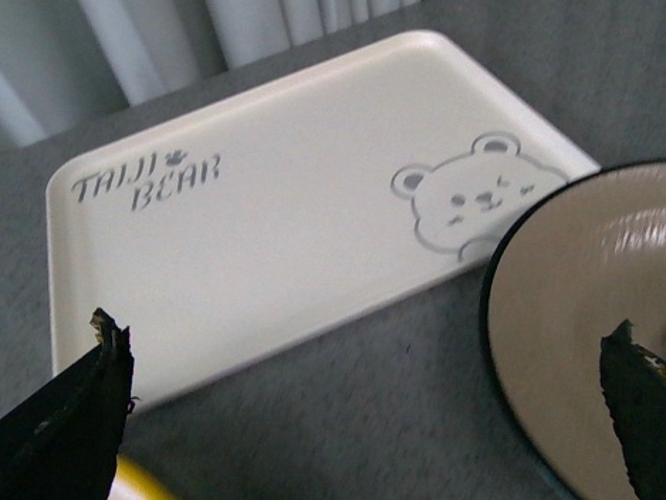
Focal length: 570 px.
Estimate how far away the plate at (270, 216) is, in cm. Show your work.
Physical size ≈ 38.3 cm
Opposite edges: (52, 308), (525, 103)
Size in the image = sqrt((525 - 52)^2 + (308 - 103)^2) = 516 px
Distance from the camera = focal length * physical size / size in the image = 570 * 38.3 / 516 = 42.3 cm
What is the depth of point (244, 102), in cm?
53.9
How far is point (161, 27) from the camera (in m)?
0.543
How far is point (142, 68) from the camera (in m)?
0.557
